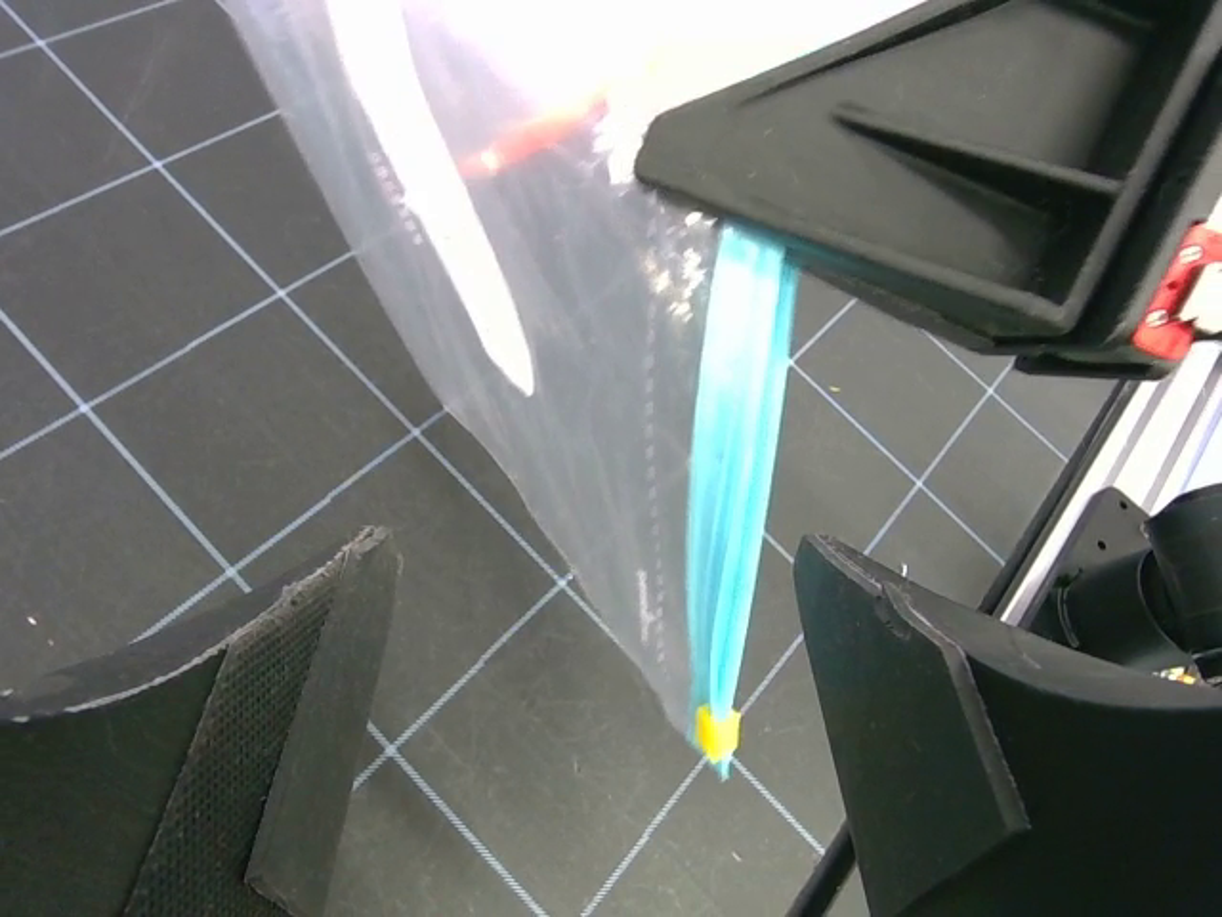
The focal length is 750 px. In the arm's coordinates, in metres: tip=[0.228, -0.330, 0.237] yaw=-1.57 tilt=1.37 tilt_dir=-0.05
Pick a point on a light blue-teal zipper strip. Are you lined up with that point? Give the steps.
Light blue-teal zipper strip: pixel (749, 325)
Spot straight below the gripper: (485, 725)
Gap right in the picture ≈ 0.025 m
Gap up in the picture ≈ 0.041 m
Picture right, in the arm's axes = (cos(yaw), sin(yaw)) = (cos(-1.57), sin(-1.57)) = (0.001, -1.000)
Picture up, in the arm's axes = (-sin(yaw), cos(yaw)) = (1.000, 0.001)
Move = gap right * picture right + gap up * picture up = 0.025 * (0.001, -1.000) + 0.041 * (1.000, 0.001) = (0.041, -0.025) m
Target = tip + move = (0.228, -0.330) + (0.041, -0.025) = (0.269, -0.355) m
Distance to move = sqrt(0.041^2 + (-0.025)^2) = 0.048 m
Lined up (within 0.02 m)? 0.048 >= 0.02, so no
